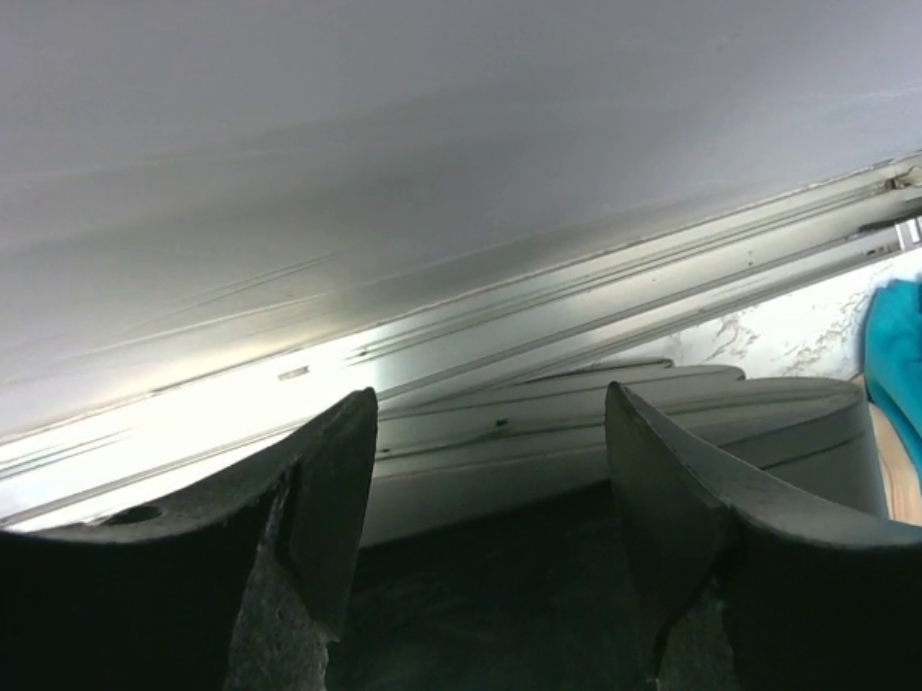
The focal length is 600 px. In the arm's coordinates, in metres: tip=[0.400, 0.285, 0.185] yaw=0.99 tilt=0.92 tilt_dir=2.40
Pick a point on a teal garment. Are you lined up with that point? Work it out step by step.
Teal garment: pixel (919, 347)
Going straight down, the gripper lands at: (426, 370)
Gap right in the picture: about 0.281 m
Gap up in the picture: about 0.011 m
Picture right, in the arm's axes = (cos(yaw), sin(yaw)) = (cos(0.99), sin(0.99)) = (0.549, 0.836)
Picture up, in the arm's axes = (-sin(yaw), cos(yaw)) = (-0.836, 0.549)
Move = gap right * picture right + gap up * picture up = 0.281 * (0.549, 0.836) + 0.011 * (-0.836, 0.549) = (0.145, 0.241) m
New position = tip + move = (0.400, 0.285) + (0.145, 0.241) = (0.545, 0.526) m
Length of the move = sqrt(0.145^2 + 0.241^2) = 0.281 m
Lined up (within 0.02 m)? 0.281 >= 0.02, so no
